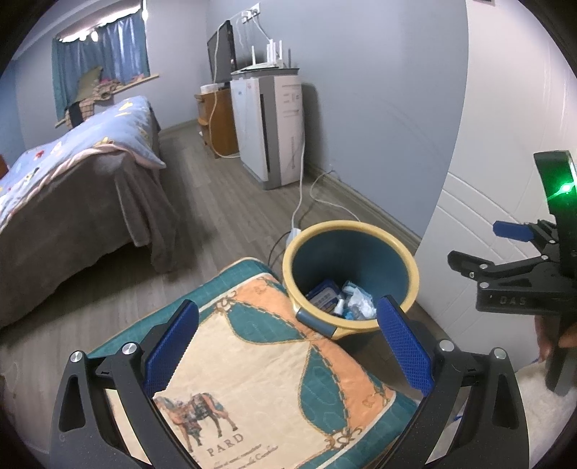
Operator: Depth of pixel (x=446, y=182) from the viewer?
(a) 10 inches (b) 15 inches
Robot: (b)
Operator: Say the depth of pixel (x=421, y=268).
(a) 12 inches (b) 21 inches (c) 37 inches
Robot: (b)
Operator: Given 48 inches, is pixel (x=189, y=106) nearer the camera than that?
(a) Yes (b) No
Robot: (b)
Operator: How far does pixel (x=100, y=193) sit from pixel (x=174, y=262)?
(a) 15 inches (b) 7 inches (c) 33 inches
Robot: (a)
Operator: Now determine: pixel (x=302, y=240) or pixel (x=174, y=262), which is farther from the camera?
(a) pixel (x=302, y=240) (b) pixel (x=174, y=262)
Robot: (b)
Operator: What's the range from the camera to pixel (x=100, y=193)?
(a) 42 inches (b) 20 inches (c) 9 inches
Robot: (b)
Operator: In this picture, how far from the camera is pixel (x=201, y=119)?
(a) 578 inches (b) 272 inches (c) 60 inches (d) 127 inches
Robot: (c)
